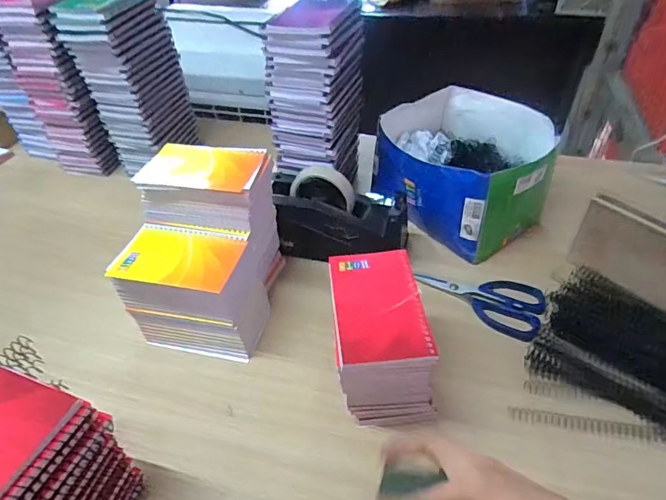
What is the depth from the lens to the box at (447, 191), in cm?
66.2
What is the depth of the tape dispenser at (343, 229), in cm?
60.0
